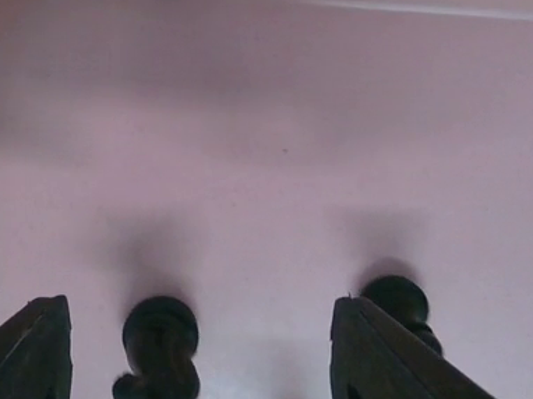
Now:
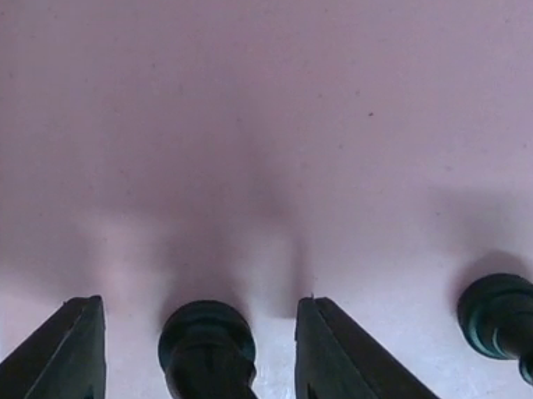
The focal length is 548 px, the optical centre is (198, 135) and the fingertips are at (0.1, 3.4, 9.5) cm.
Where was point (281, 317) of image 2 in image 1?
[218, 308]
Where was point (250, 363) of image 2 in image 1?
[192, 342]
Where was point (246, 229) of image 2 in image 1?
[193, 239]
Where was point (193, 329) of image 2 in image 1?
[149, 316]
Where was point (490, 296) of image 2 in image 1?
[379, 292]
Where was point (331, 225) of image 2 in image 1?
[257, 236]
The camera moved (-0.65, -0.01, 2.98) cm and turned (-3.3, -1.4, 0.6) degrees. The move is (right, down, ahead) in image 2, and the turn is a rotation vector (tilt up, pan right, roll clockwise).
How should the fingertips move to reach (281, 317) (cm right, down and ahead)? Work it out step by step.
Match in image 1: (218, 308)
Lens distortion: small
With the camera's turn undone = (218, 308) rotated by (3.3, 1.4, -0.6) degrees = (233, 274)
Parallax in x = 233 - 281 = -48 px
Pixels from centre = 233 - 198 = 35 px
Depth = (focal length * move right - pixels from centre * move ahead) / parallax = (548 * (-0.65) - 35 * 2.98) / (-48) = (-356.2 - 104.3) / (-48) = -460.5 / (-48) = 9.6 cm
Right of the camera = (x - centre x) * depth / focal length = (281 - 198) * 9.6 / 548 = 1.5 cm
Down from the camera = (y - centre y) * depth / focal length = (317 - 135) * 9.6 / 548 = 3.2 cm
From the fingertips = (right, down, depth) - fingertips = (1.5, 3.2, 9.6) - (0.1, 3.4, 9.5) = (1.4, -0.2, 0.1) cm
Between the fingers? yes
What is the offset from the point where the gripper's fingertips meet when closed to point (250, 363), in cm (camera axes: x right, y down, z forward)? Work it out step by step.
Match in image 1: (192, 342)
Lens distortion: small
With the camera's turn undone = (192, 342) rotated by (3.3, 1.4, -0.6) degrees = (207, 307)
Parallax in y = 307 - 363 = -56 px
Pixels from centre = 307 - 135 = 172 px
Depth = (focal length * move down - pixels from centre * move ahead) / parallax = (548 * (-0.01) - 172 * 2.98) / (-56) = (-5.48 - 512.56) / (-56) = -518.04 / (-56) = 9.3 cm
Right of the camera = (x - centre x) * depth / focal length = (250 - 198) * 9.3 / 548 = 0.9 cm
Down from the camera = (y - centre y) * depth / focal length = (363 - 135) * 9.3 / 548 = 3.9 cm
From the fingertips = (right, down, depth) - fingertips = (0.9, 3.9, 9.3) - (0.1, 3.4, 9.5) = (0.8, 0.5, -0.2) cm
Between the fingers? yes
